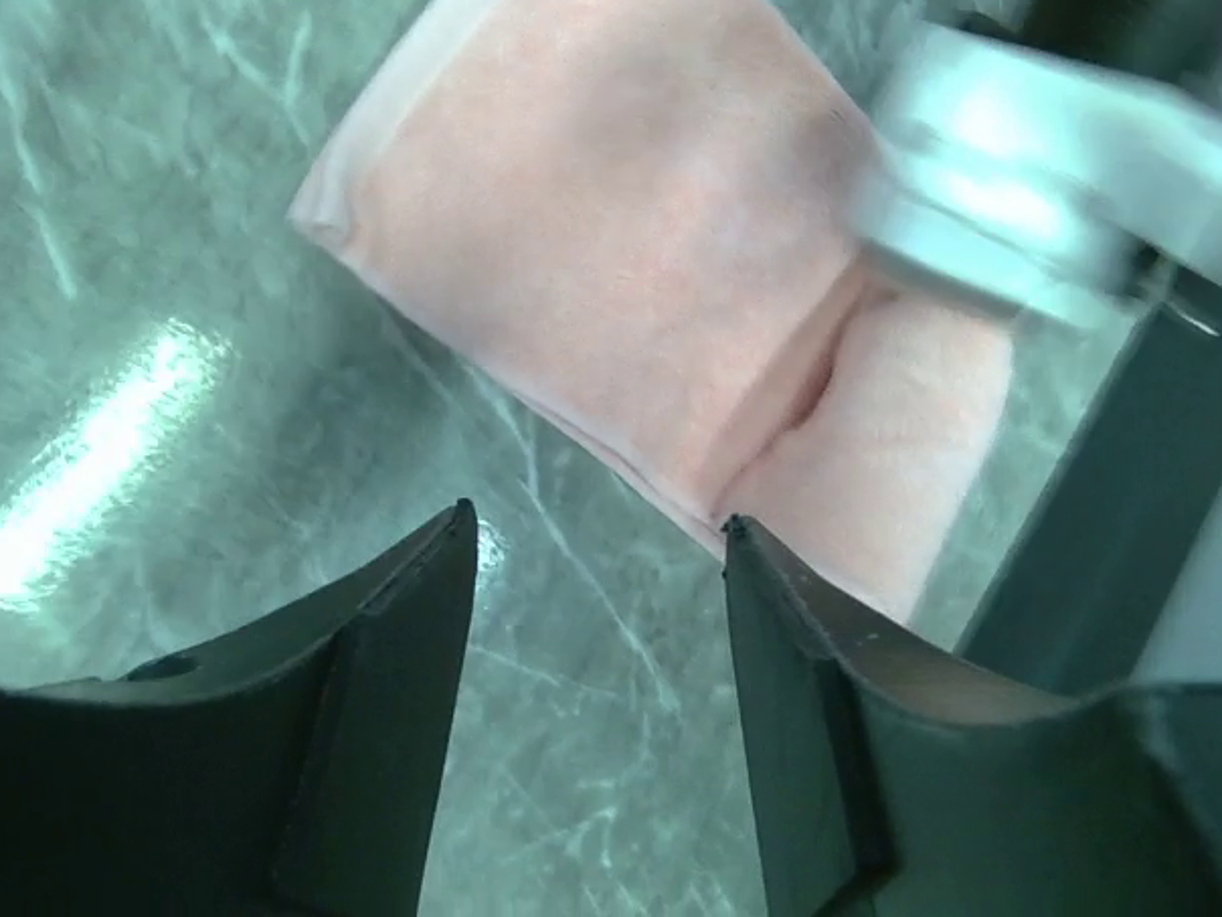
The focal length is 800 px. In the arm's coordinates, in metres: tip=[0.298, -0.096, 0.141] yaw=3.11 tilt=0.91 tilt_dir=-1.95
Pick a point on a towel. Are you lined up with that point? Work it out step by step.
Towel: at (597, 167)
Going straight down, the gripper lands at: (465, 471)
Offset right in the picture ≈ 0.046 m
Offset up in the picture ≈ 0.107 m
Picture right, in the arm's axes = (cos(yaw), sin(yaw)) = (cos(3.11), sin(3.11)) = (-1.000, 0.032)
Picture up, in the arm's axes = (-sin(yaw), cos(yaw)) = (-0.032, -1.000)
Move = offset right × picture right + offset up × picture up = 0.046 × (-1.000, 0.032) + 0.107 × (-0.032, -1.000) = (-0.049, -0.106) m
Goal = tip + move = (0.298, -0.096) + (-0.049, -0.106) = (0.249, -0.202) m
Distance to move = √((-0.049)² + (-0.106)²) = 0.117 m
Lined up (within 0.02 m)? 0.117 ≥ 0.02, so no
